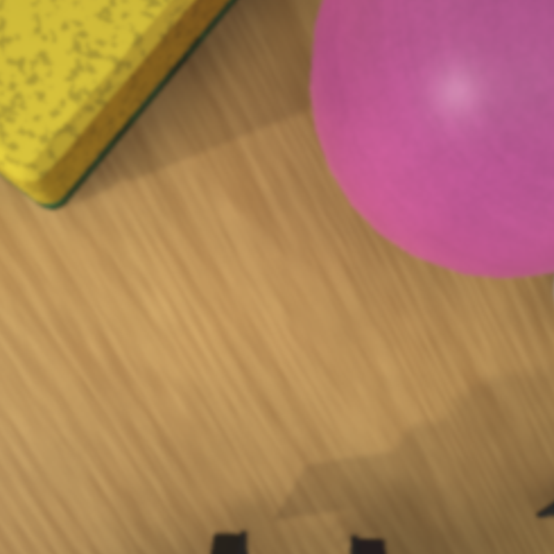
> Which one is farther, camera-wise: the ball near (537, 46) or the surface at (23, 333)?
The surface at (23, 333)
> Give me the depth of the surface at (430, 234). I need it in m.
0.096 m
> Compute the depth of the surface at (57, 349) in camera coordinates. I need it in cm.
12.2 cm
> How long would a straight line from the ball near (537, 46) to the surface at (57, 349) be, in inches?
3.7 in
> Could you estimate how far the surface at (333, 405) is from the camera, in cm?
13.3 cm
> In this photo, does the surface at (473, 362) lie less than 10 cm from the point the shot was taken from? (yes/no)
No
